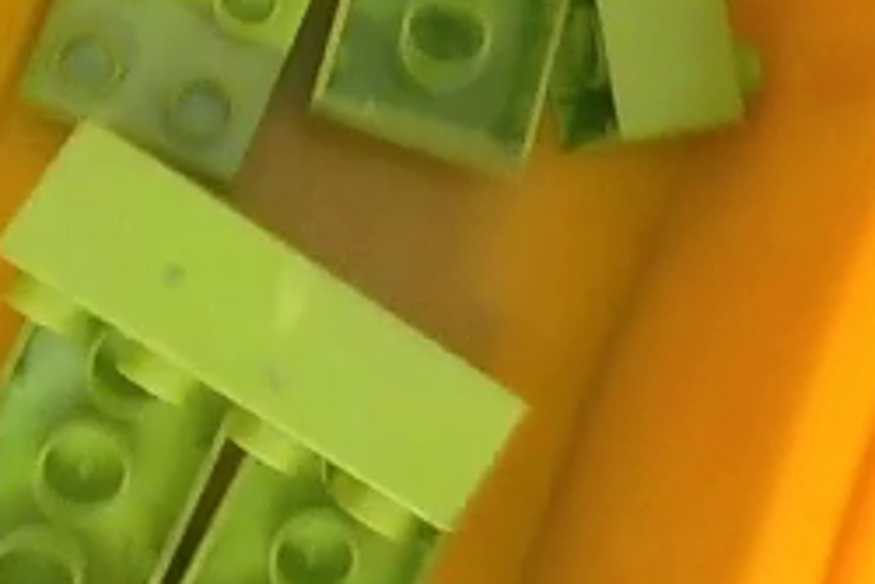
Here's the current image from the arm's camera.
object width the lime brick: 0.8 in
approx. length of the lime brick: 2.5 in
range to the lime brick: 6.6 in
